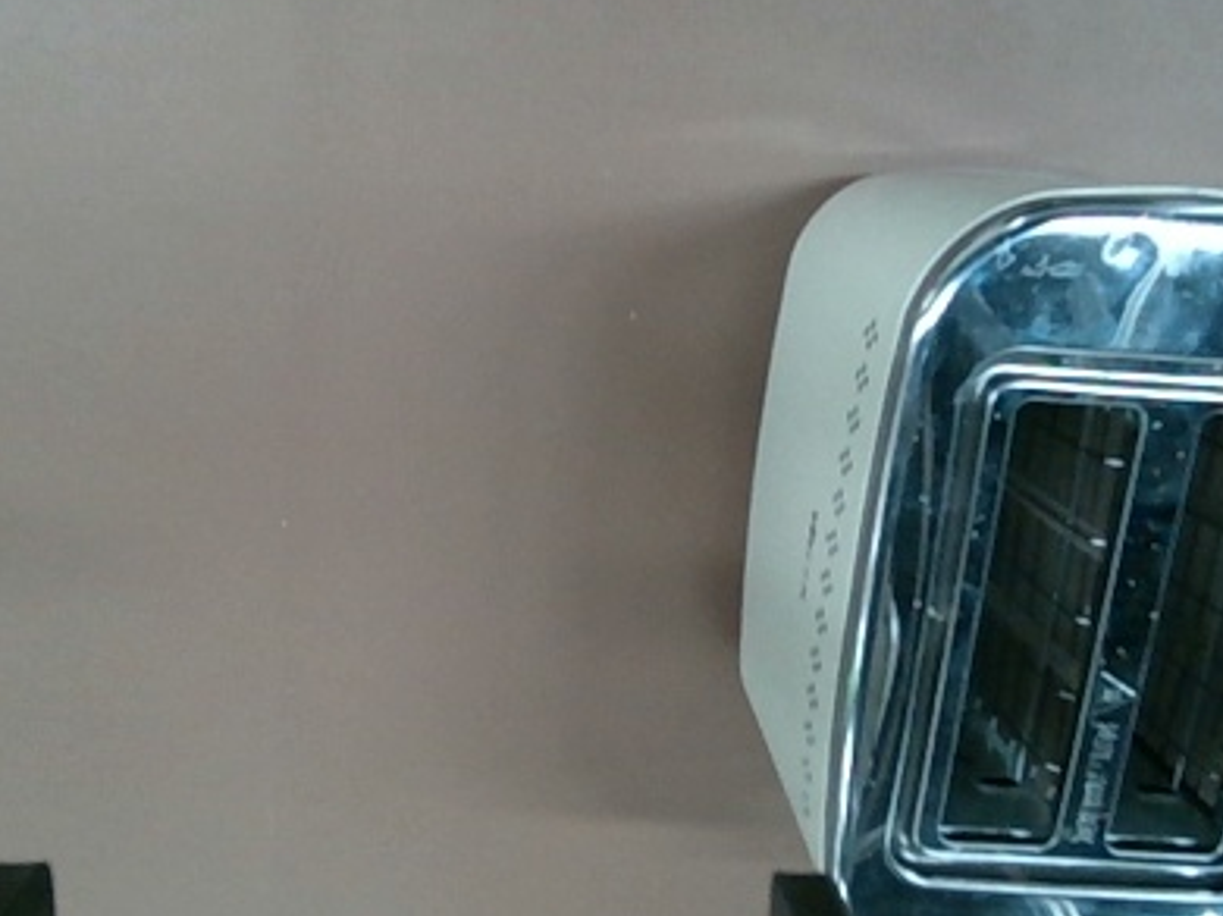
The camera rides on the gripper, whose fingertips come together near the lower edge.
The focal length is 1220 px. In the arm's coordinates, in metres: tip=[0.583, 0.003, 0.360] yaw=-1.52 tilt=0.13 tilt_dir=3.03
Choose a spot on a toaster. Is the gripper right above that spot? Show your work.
Toaster: pixel (1092, 459)
Spot straight below the gripper: (486, 391)
Error right in the picture ~ 0.182 m
Error up in the picture ~ 0.009 m, ignoring height (the point only appears below the landing spot because of the viewpoint)
Picture right, in the arm's axes = (cos(yaw), sin(yaw)) = (cos(-1.52), sin(-1.52)) = (0.051, -0.999)
Picture up, in the arm's axes = (-sin(yaw), cos(yaw)) = (0.999, 0.051)
Move = error right * picture right + error up * picture up = 0.182 * (0.051, -0.999) + 0.009 * (0.999, 0.051) = (0.018, -0.181) m
Target = tip + move = (0.583, 0.003) + (0.018, -0.181) = (0.601, -0.178) m
Length of the move = sqrt(0.018**2 + (-0.181)**2) = 0.182 m
Lined up (within 0.02 m)? 0.182 >= 0.02, so no
